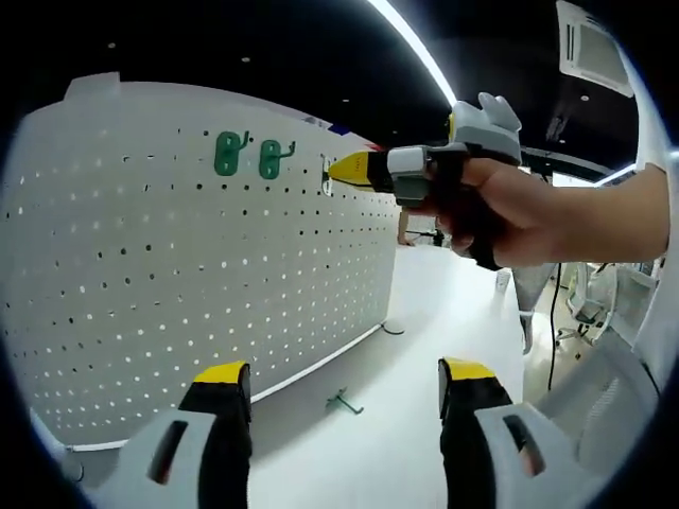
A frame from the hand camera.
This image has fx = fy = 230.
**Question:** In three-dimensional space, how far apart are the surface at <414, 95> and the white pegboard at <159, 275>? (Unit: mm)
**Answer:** 3688 millimeters

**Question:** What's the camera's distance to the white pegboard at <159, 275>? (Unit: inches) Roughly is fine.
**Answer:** 6 inches

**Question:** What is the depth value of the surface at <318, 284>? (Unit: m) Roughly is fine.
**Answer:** 0.32 meters

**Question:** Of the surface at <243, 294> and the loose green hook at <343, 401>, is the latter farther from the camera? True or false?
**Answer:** True

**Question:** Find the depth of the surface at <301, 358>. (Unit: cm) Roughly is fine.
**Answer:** 32 centimeters

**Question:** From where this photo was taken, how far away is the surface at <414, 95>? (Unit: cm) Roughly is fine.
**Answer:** 260 centimeters

